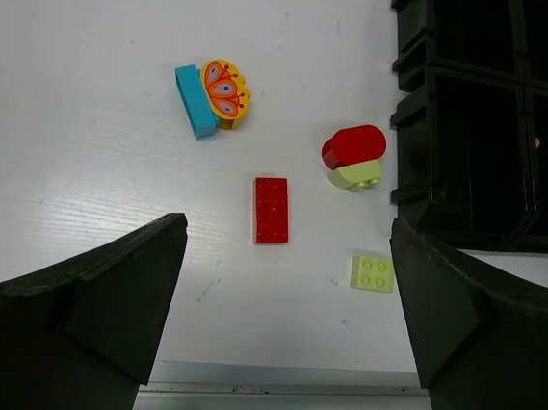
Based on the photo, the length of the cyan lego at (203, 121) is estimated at 7 centimeters.
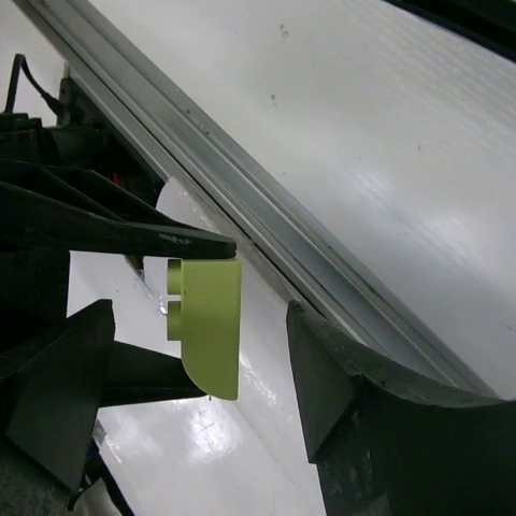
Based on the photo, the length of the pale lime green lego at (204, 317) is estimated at 4 centimeters.
